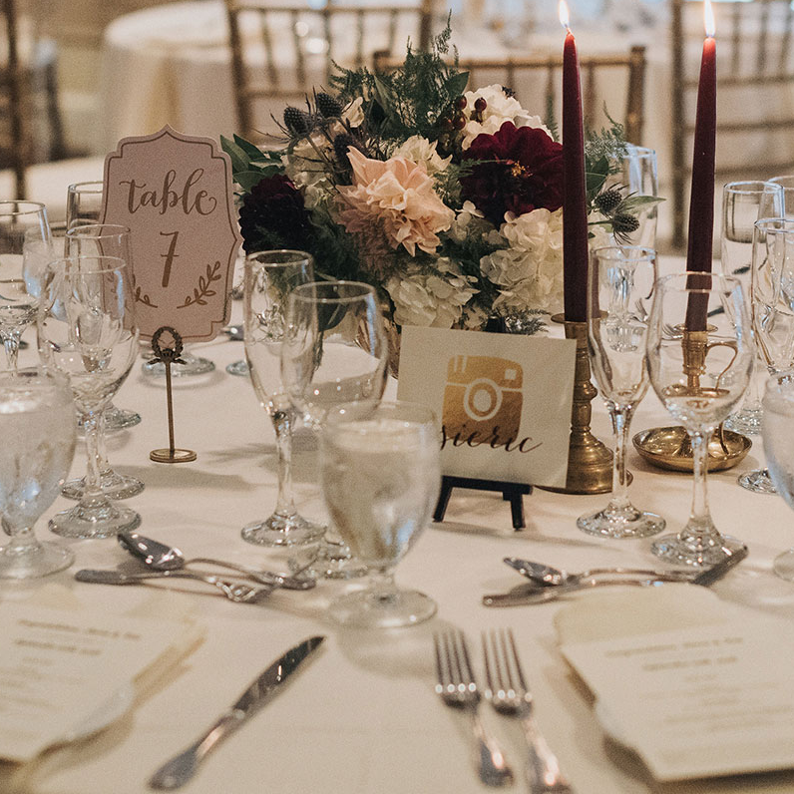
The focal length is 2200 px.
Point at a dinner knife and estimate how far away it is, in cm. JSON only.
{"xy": [235, 714], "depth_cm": 125.4}
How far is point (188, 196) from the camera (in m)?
1.680
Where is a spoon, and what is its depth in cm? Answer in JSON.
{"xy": [180, 561], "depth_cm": 144.9}
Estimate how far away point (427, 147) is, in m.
1.623
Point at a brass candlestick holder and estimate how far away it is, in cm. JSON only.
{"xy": [582, 423], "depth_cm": 159.1}
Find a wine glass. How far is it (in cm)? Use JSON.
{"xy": [697, 388], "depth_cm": 146.3}
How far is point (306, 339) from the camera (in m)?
1.450
